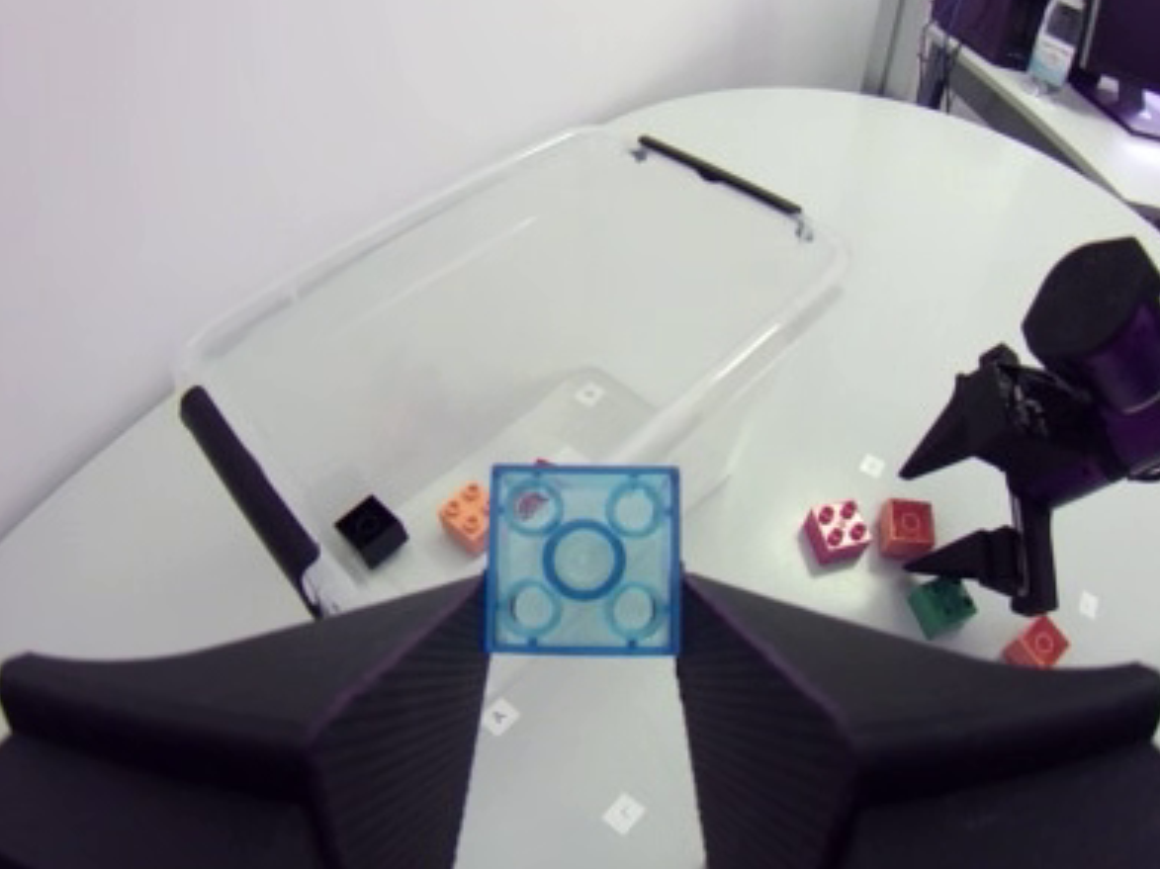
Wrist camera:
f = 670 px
1. Does the light blue brick stretch wider than 70 mm? Reply YES or NO.
NO
2. Camera distance of the light blue brick? Answer in a sentence.
The depth of the light blue brick is 106 mm.
